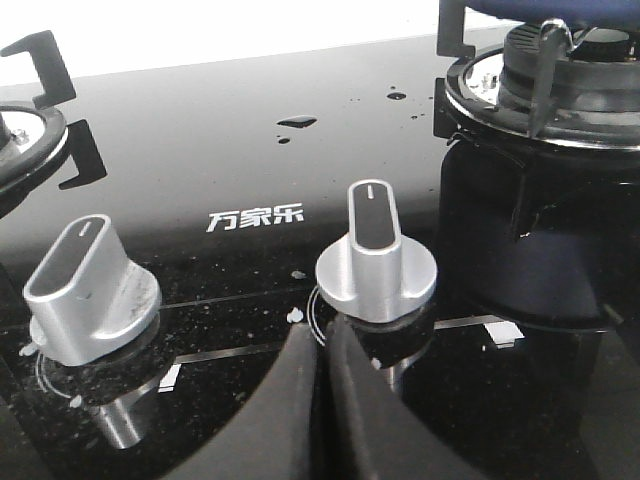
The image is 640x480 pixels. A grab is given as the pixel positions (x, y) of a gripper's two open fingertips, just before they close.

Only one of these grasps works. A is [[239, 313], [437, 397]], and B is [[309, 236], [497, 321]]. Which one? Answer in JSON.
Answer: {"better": "B", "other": "slips"}

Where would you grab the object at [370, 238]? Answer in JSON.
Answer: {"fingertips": [[286, 289], [468, 283]]}

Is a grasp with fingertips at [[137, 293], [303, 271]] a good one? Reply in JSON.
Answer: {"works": false, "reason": "finger_hits_object"}

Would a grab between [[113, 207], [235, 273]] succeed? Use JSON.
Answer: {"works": false, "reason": "misses"}

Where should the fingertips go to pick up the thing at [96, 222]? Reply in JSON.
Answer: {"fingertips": [[19, 333], [199, 308]]}

